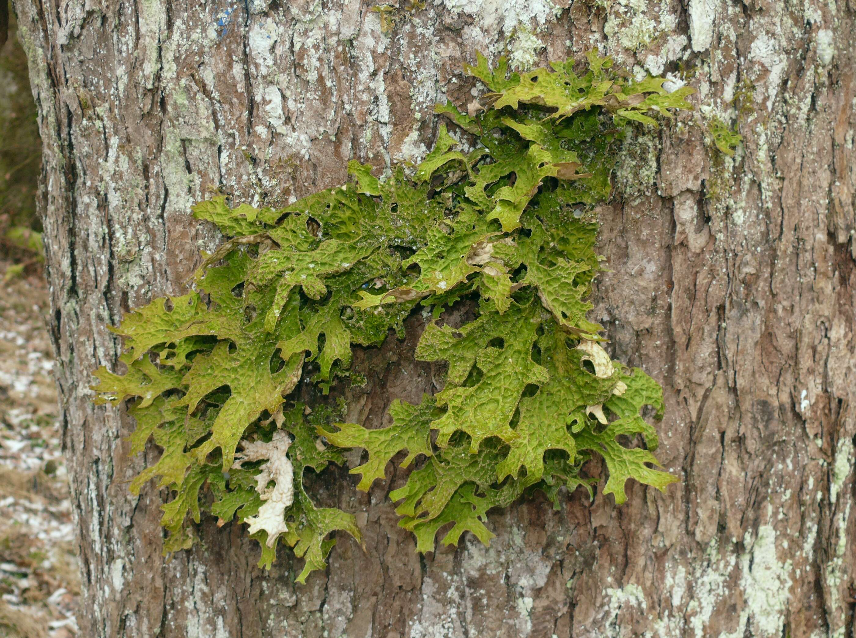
[request] How far is the white bleached lichen patch located at [267, 475] from me, looking through this camera? Use a full sentence.
[reply] The depth of the white bleached lichen patch located at [267, 475] is 0.365m.
[request] From where this photo was taken, how far away is the spot at [85, 357]? Use a full sentence.
[reply] The spot at [85, 357] sits 0.410m from the camera.
[request] What depth would a depth sensor at the camera report for the spot at [630, 400]? Use a full sentence.
[reply] The range from the camera to the spot at [630, 400] is 0.352m.
[request] How far is the spot at [594, 252] to the white bleached lichen patch located at [267, 475]? Use a full sentence.
[reply] The estimated distance from the white bleached lichen patch located at [267, 475] to the spot at [594, 252] is 0.168m.
[request] The spot at [100, 264] and the spot at [630, 400]: distance? Use a full sentence.
[reply] distance from the spot at [100, 264] to the spot at [630, 400] is roughly 0.247m
[request] How far is the spot at [594, 252] from where the picture was taken? Use a full sentence.
[reply] The range from the camera to the spot at [594, 252] is 0.357m.
[request] What distance is the spot at [100, 264] from the camera at? Use a full sentence.
[reply] The picture puts the spot at [100, 264] at a depth of 0.396m.
